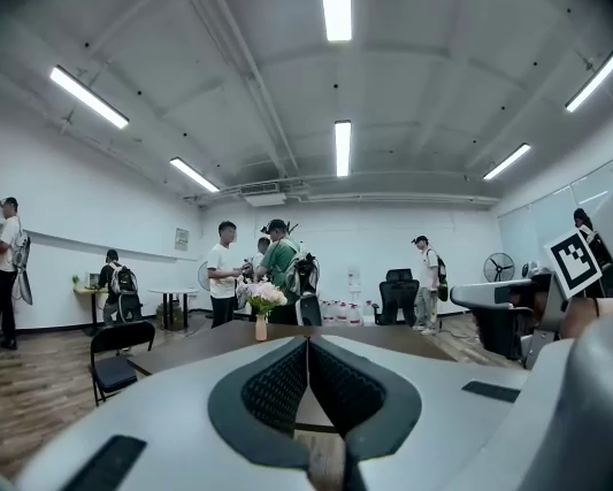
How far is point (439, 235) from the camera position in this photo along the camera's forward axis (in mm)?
3396

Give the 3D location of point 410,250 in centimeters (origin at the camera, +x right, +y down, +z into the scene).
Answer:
(222.8, 8.9, 343.5)

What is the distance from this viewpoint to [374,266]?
347.5 centimetres

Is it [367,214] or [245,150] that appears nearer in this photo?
[245,150]

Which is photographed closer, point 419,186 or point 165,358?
point 165,358

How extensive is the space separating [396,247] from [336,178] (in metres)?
2.05

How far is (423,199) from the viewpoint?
3.25 metres

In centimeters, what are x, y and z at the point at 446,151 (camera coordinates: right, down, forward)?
(298.2, -202.8, 287.1)

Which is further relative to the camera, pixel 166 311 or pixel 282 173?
pixel 282 173

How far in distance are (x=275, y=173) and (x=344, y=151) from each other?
80.23 inches

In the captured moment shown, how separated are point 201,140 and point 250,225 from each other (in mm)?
2139

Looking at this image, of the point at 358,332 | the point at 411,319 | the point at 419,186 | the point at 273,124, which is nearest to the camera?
the point at 358,332

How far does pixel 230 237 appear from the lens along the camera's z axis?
6.626 feet

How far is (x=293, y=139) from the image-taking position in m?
2.85

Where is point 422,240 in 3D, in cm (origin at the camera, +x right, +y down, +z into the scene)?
(206.2, -9.2, 276.8)

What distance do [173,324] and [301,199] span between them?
3.65m

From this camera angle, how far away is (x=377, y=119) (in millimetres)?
2398

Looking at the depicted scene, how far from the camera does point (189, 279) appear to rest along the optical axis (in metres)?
3.84

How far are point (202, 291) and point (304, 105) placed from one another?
4.46 meters

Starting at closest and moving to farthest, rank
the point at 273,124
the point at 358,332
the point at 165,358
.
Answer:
the point at 165,358
the point at 358,332
the point at 273,124

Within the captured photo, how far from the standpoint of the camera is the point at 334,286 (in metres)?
3.51

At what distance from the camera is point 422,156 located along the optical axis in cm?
319.1

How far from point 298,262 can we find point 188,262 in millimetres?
3756
